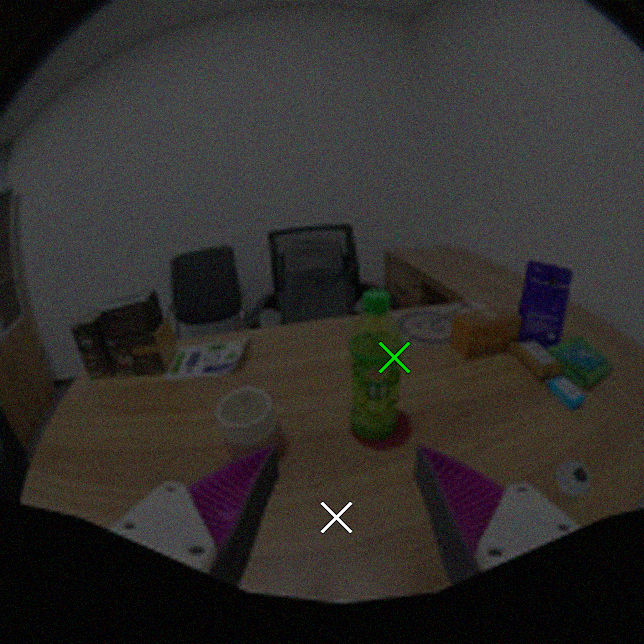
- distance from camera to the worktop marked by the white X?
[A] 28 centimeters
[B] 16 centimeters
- [A]
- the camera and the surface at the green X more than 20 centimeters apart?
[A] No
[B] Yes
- [B]
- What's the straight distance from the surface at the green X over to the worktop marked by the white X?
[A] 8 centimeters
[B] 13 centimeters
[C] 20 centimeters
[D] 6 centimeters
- [C]
